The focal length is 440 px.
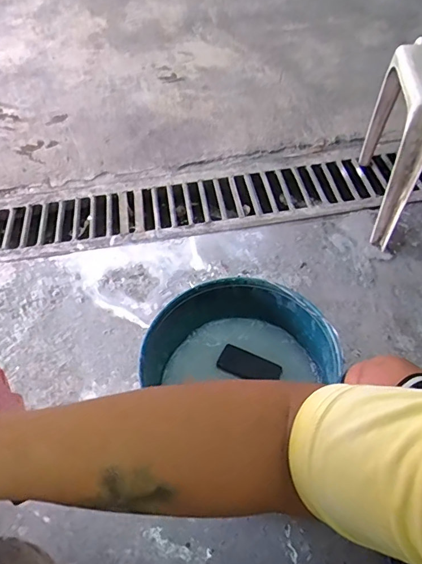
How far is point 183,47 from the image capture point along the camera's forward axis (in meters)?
1.910

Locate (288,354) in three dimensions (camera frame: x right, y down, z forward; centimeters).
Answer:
(14.0, 13.1, 80.7)

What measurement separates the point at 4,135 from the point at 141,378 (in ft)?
4.195

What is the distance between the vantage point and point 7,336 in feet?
3.646

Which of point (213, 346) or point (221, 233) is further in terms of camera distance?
point (221, 233)

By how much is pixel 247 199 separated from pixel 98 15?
1.484 meters

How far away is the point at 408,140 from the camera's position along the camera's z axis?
1.041m

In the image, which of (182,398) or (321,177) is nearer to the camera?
(182,398)

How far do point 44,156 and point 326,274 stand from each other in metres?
1.031

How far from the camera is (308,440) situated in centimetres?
29.0

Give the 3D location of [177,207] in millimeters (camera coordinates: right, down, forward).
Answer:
(-105, -236, 1404)

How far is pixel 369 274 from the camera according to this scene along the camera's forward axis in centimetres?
116.2

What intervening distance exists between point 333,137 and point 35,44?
1.394 meters

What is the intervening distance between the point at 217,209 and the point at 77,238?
0.434 m

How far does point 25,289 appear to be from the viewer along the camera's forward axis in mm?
1189

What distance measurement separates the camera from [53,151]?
153.8cm

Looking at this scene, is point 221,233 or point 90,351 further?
point 221,233

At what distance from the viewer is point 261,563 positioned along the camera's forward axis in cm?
79.4

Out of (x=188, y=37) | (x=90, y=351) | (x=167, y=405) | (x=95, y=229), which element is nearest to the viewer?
(x=167, y=405)

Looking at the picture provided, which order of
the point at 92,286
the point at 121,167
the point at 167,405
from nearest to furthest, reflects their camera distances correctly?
the point at 167,405 → the point at 92,286 → the point at 121,167

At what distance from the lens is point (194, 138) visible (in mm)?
1572

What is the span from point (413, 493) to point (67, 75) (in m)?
1.972

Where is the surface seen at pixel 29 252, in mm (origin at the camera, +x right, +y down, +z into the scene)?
(-513, -84, 1276)
